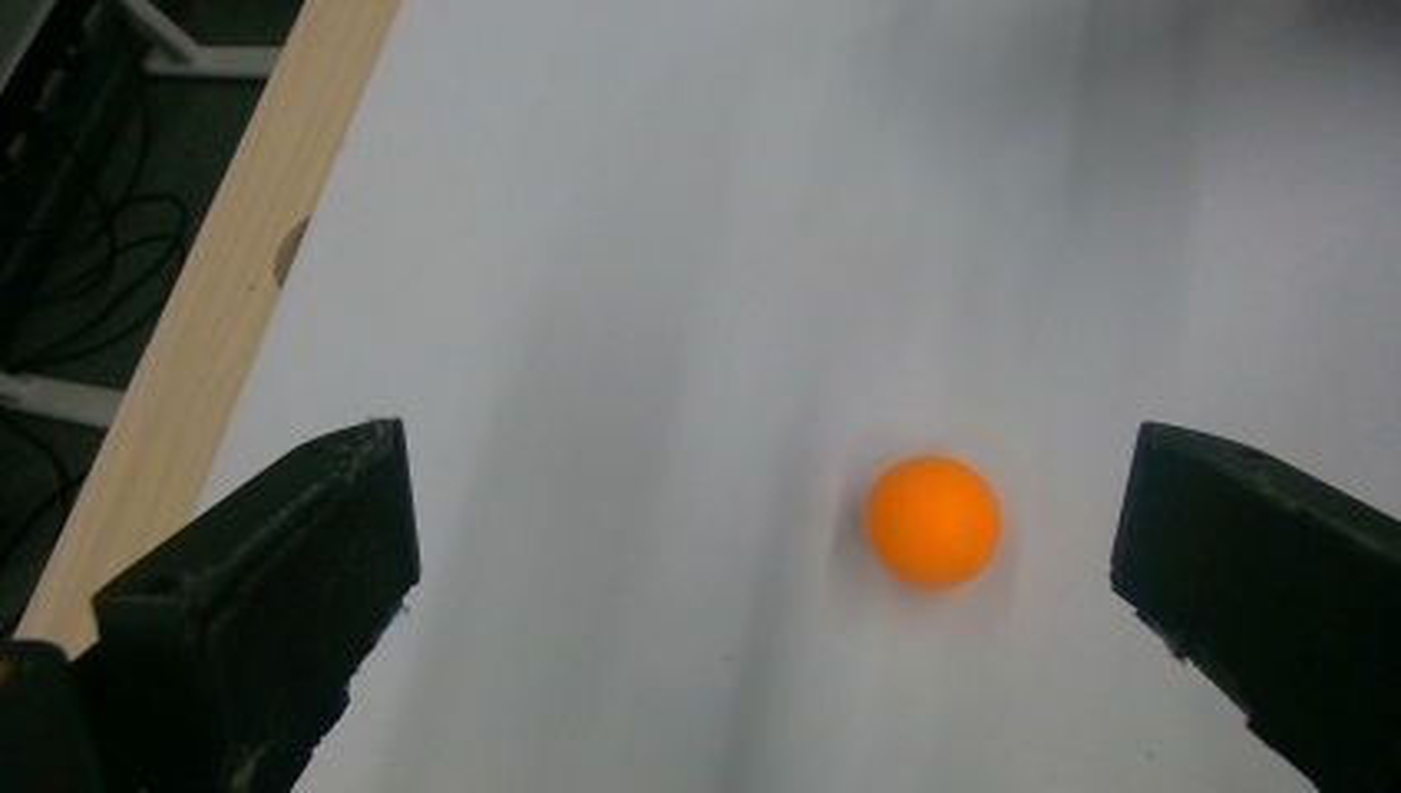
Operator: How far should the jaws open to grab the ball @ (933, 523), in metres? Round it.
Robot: About 0.04 m.
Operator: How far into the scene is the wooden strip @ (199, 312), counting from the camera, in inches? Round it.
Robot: 15 in, roughly.
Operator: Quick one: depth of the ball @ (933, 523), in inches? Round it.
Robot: About 8 in.
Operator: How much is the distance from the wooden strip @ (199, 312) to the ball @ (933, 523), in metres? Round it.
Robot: They're about 0.38 m apart.
